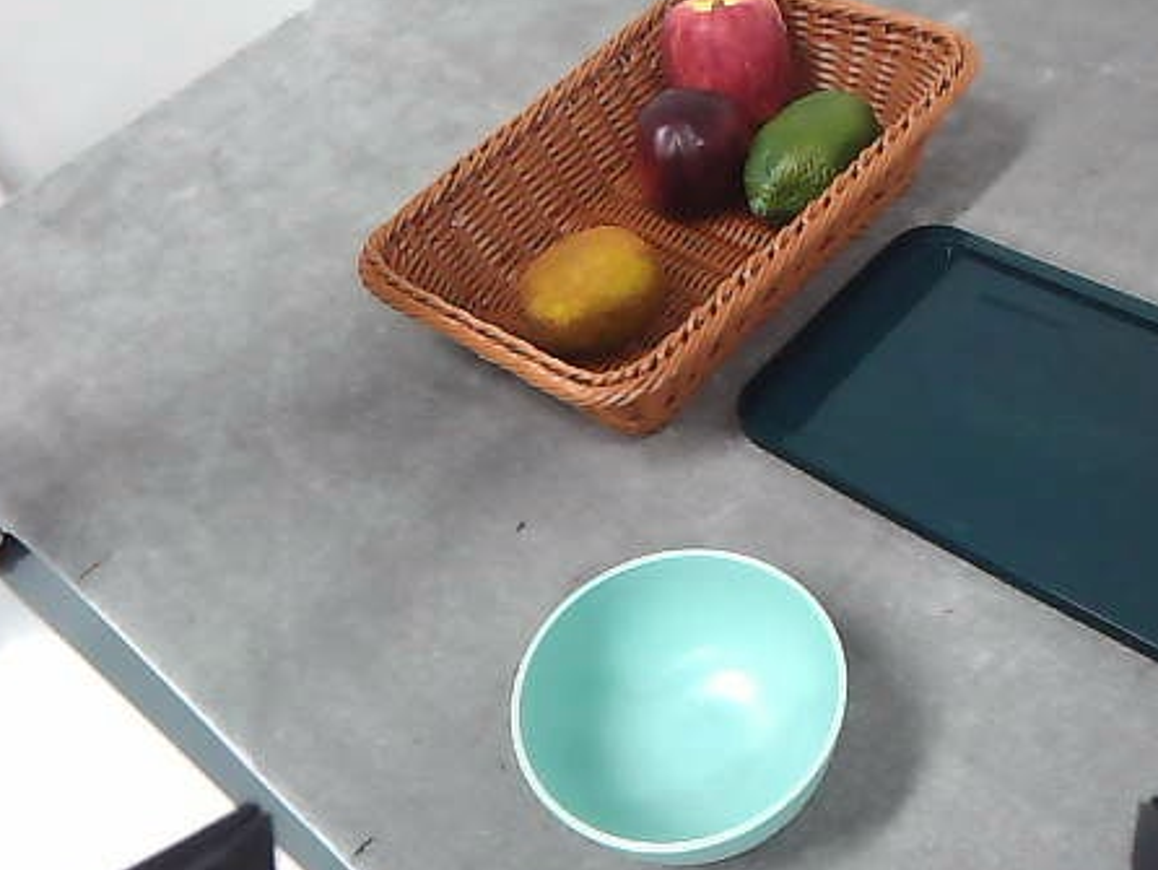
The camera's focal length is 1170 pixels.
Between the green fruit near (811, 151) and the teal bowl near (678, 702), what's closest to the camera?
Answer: the teal bowl
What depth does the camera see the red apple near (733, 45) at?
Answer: roughly 60.3 centimeters
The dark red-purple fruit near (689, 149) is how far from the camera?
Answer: roughly 58.1 centimeters
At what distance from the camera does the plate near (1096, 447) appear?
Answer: roughly 50.3 centimeters
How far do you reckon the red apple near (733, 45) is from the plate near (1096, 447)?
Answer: roughly 28.3 centimeters
